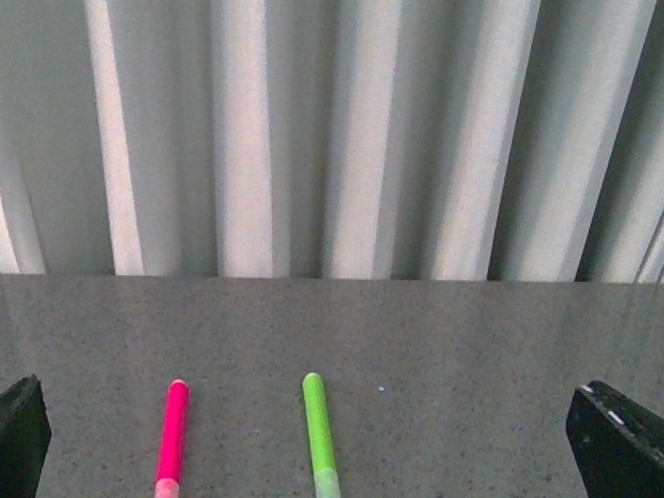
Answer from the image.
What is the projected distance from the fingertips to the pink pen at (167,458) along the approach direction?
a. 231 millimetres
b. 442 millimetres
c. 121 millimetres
a
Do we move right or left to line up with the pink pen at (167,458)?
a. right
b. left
b
